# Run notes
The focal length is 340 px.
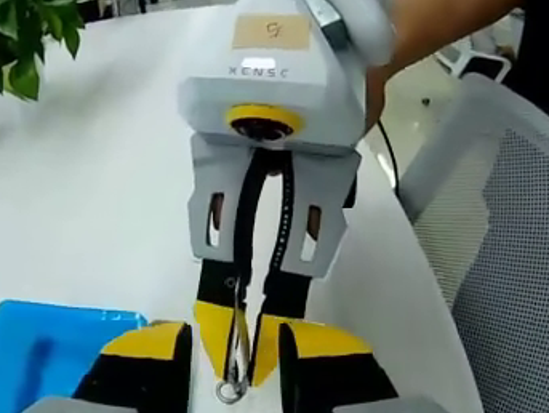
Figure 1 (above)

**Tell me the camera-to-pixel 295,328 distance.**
110 millimetres

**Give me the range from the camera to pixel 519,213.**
249 millimetres

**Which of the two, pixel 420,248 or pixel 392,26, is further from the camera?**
Pixel 420,248

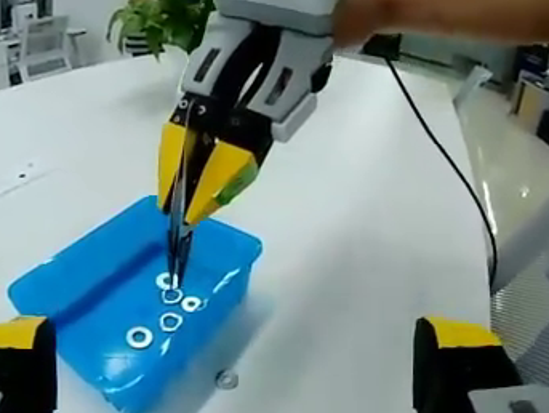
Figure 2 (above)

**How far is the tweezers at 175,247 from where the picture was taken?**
181 millimetres

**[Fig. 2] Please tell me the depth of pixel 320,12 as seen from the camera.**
158 millimetres

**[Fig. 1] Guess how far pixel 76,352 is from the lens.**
213 millimetres

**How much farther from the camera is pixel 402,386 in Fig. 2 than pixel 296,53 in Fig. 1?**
126 millimetres

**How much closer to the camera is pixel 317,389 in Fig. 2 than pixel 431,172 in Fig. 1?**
129 millimetres

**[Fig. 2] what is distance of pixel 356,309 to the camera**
289 millimetres

